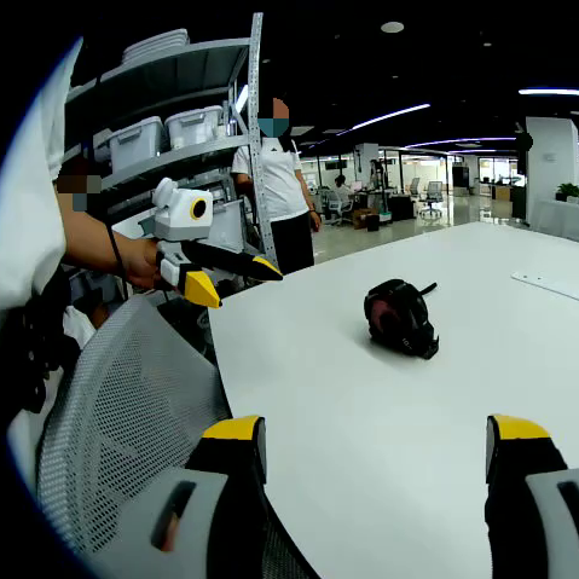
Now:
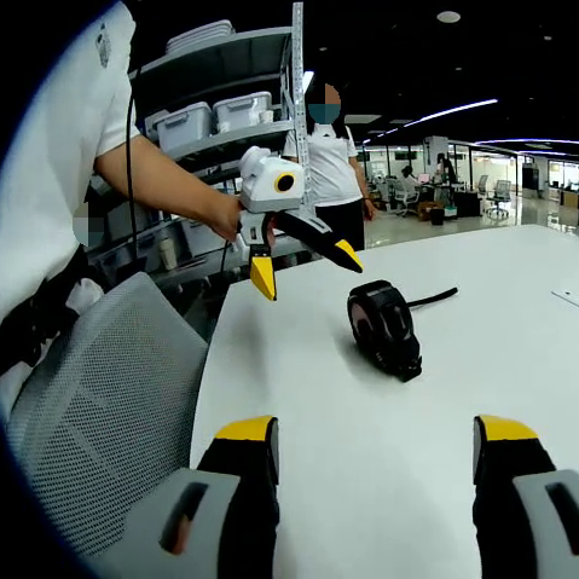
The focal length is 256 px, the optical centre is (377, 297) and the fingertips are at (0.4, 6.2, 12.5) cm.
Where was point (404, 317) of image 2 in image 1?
[423, 306]
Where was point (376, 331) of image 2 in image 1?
[402, 321]
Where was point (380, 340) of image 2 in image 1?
[405, 327]
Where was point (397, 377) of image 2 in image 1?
[422, 358]
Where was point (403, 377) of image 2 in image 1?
[426, 357]
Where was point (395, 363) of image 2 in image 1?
[420, 345]
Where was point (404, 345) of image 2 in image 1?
[423, 330]
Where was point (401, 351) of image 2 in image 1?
[424, 333]
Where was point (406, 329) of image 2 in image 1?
[424, 316]
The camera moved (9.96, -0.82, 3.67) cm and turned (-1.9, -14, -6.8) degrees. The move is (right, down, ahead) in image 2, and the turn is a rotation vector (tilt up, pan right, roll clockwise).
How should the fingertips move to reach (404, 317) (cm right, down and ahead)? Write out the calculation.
Match in image 1: (423, 306)
Lens distortion: small
With the camera's turn undone = (423, 306) rotated by (1.9, 14, 6.8) degrees = (491, 308)
Parallax in x = 491 - 404 = 87 px
Pixels from centre = 491 - 377 = 114 px
Depth = (focal length * move right - pixels from centre * move ahead) / parallax = (256 * 9.96 - 114 * 3.67) / 87 = (2549.76 - 418.38) / 87 = 2131.38 / 87 = 24.5 cm
Right of the camera = (x - centre x) * depth / focal length = (404 - 377) * 24.5 / 256 = 2.6 cm
Down from the camera = (y - centre y) * depth / focal length = (317 - 297) * 24.5 / 256 = 1.9 cm
From the fingertips = (right, down, depth) - fingertips = (2.6, 1.9, 24.5) - (0.4, 6.2, 12.5) = (2.2, -4.3, 12.0) cm
Would the fingertips close on that exact spot? no
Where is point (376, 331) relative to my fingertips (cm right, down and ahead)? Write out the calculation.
Match in image 1: (402, 321)
Lens distortion: small
With the camera's turn undone = (402, 321) rotated by (1.9, 14, 6.8) degrees = (465, 320)
Parallax in x = 465 - 376 = 89 px
Pixels from centre = 465 - 377 = 88 px
Depth = (focal length * move right - pixels from centre * move ahead) / parallax = (256 * 9.96 - 88 * 3.67) / 89 = (2549.76 - 322.96) / 89 = 2226.8 / 89 = 25.0 cm
Right of the camera = (x - centre x) * depth / focal length = (376 - 377) * 25.0 / 256 = -0.1 cm
Down from the camera = (y - centre y) * depth / focal length = (331 - 297) * 25.0 / 256 = 3.3 cm
From the fingertips = (right, down, depth) - fingertips = (-0.1, 3.3, 25.0) - (0.4, 6.2, 12.5) = (-0.5, -2.9, 12.5) cm
Would the fingertips close on that exact spot? no
